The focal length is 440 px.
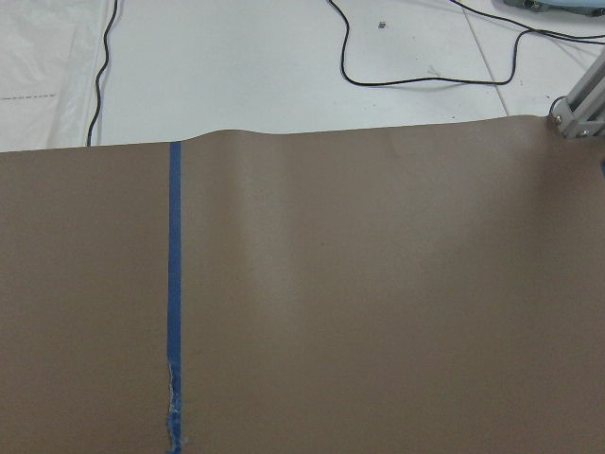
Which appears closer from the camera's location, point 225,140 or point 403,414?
point 403,414

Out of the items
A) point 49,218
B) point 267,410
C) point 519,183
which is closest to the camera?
point 267,410

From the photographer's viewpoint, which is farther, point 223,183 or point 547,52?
point 547,52

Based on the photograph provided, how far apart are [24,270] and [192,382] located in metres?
0.164

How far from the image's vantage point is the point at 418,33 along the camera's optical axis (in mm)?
647

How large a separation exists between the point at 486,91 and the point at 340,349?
0.448 metres

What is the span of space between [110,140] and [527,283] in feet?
1.567

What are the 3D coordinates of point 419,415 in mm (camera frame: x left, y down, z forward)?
(-83, 132, 313)

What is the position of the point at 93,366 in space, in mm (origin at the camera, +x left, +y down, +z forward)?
(151, 99, 317)

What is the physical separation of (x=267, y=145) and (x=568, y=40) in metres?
0.535

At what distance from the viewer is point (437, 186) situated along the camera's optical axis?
1.313 ft

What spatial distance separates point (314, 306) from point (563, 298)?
0.204 meters

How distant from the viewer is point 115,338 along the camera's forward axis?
1.071ft

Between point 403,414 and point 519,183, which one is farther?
point 519,183

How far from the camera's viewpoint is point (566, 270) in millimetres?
369

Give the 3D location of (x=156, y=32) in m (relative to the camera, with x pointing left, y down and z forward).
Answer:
(0.207, -0.279, 0.621)

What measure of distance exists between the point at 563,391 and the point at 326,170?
0.256m

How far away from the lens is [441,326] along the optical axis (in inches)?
13.48

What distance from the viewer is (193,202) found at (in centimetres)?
38.0

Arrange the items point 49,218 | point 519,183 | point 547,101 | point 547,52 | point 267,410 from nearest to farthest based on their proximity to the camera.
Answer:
point 267,410, point 49,218, point 519,183, point 547,101, point 547,52

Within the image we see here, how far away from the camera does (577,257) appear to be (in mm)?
374

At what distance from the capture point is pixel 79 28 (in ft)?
2.011

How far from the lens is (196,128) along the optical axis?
550mm
